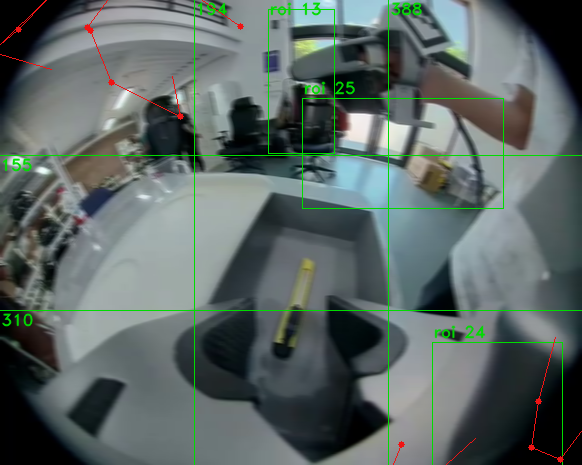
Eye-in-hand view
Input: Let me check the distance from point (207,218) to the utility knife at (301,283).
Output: 107 mm
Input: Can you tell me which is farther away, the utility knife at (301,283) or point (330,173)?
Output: point (330,173)
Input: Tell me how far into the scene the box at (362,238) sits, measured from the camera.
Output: 151 mm
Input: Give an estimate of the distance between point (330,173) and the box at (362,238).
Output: 2066 mm
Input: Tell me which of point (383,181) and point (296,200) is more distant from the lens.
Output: point (383,181)
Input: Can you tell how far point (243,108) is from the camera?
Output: 1554 mm
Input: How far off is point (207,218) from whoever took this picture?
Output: 110 mm
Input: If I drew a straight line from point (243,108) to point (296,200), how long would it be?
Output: 2386 mm
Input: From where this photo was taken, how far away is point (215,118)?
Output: 2176 mm
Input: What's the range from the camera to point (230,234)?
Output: 97 mm
